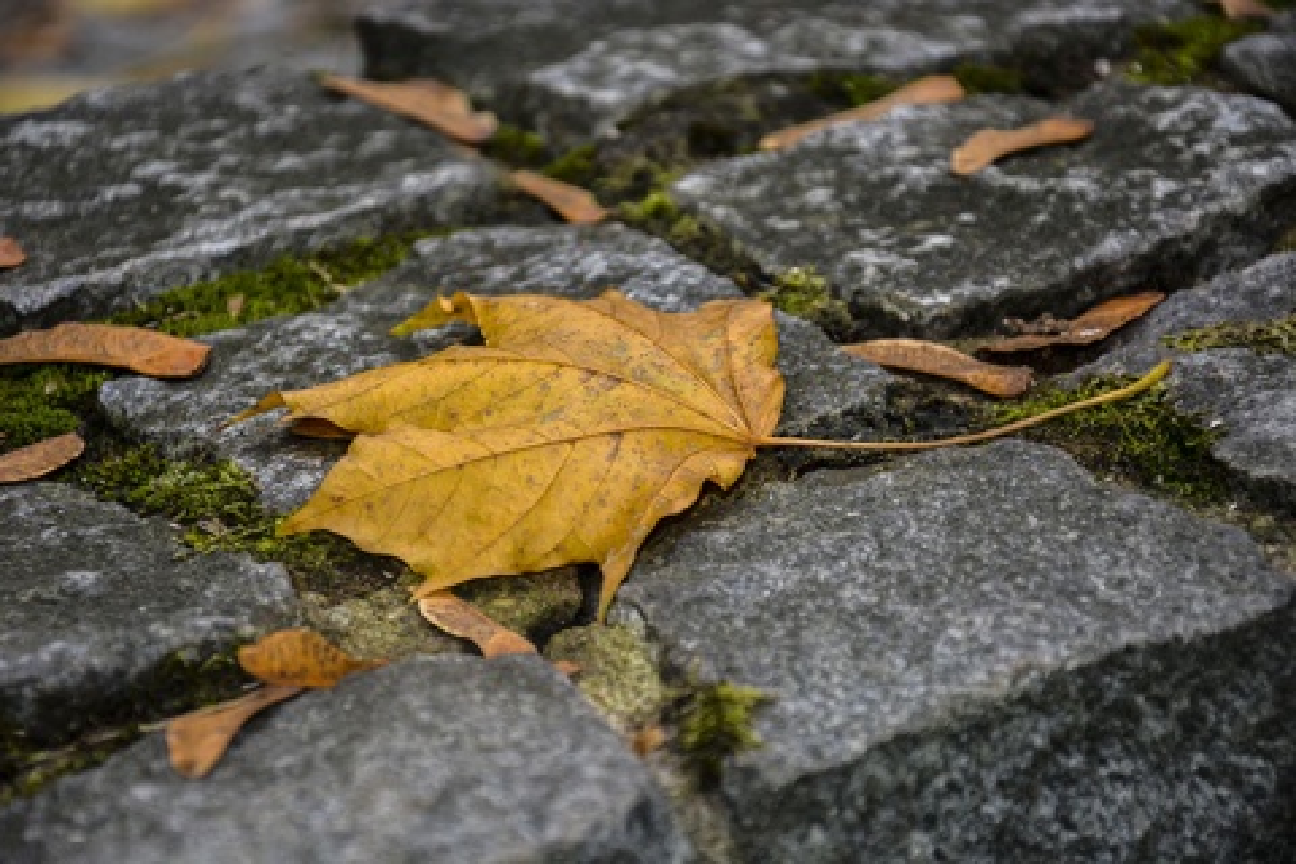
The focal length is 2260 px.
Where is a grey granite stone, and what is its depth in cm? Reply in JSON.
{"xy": [403, 298], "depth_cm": 54.7}
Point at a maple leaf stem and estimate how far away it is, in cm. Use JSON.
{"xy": [978, 436], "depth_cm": 48.4}
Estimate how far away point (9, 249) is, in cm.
56.7
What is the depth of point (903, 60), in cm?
64.9
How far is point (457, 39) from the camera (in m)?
0.689
